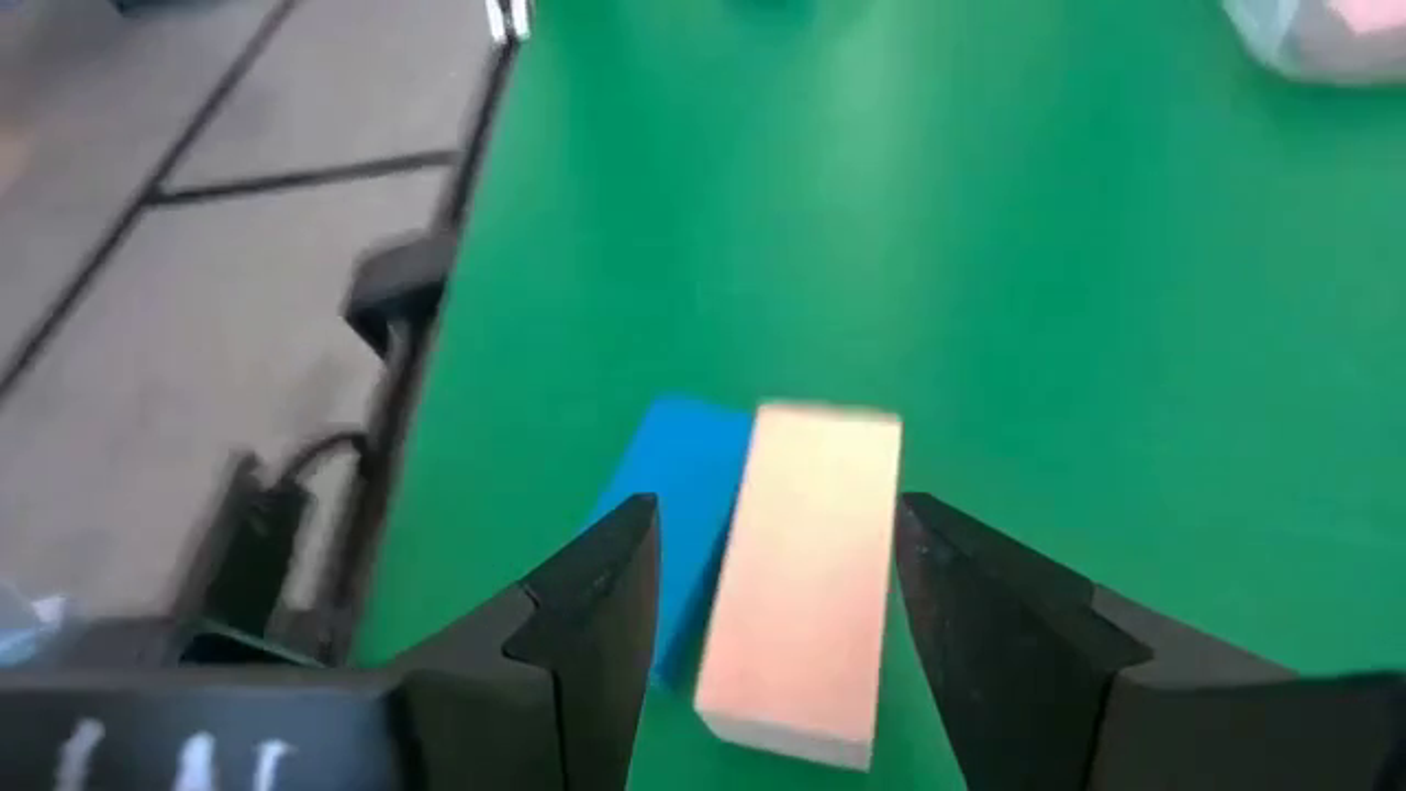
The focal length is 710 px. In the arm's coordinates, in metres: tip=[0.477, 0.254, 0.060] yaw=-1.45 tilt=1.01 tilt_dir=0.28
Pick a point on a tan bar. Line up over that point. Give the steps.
Tan bar: pixel (802, 576)
Going straight down, the gripper lands at: (793, 569)
Error right in the picture: about 0.002 m
Error up in the picture: about -0.001 m
Picture right, in the arm's axes = (cos(yaw), sin(yaw)) = (cos(-1.45), sin(-1.45)) = (0.121, -0.993)
Picture up, in the arm's axes = (-sin(yaw), cos(yaw)) = (0.993, 0.121)
Move = error right * picture right + error up * picture up = 0.002 * (0.121, -0.993) + (-0.001) * (0.993, 0.121) = (-0.001, -0.002) m
New position = tip + move = (0.477, 0.254) + (-0.001, -0.002) = (0.476, 0.252) m
Length of the move = sqrt((-0.001)^2 + (-0.002)^2) = 0.002 m
Lined up before moving (within 0.02 m)? 0.002 < 0.02, so yes
